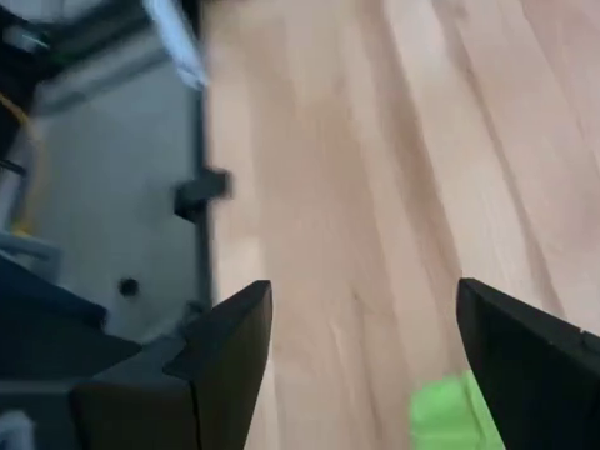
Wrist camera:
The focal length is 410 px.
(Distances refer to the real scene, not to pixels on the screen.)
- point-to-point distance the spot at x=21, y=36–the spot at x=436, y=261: 546 mm.
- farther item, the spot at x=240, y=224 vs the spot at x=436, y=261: The spot at x=240, y=224.
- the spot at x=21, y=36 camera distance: 500 mm.
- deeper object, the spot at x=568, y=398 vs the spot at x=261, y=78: The spot at x=261, y=78.
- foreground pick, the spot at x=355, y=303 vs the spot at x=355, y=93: The spot at x=355, y=303.
